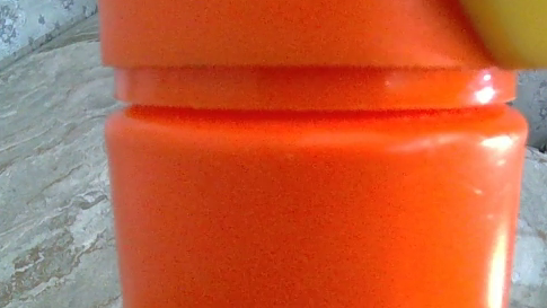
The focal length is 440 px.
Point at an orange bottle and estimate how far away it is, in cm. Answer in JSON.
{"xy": [317, 141], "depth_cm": 4.3}
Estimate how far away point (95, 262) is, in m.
0.382
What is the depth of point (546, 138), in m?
0.683
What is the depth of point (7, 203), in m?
0.407
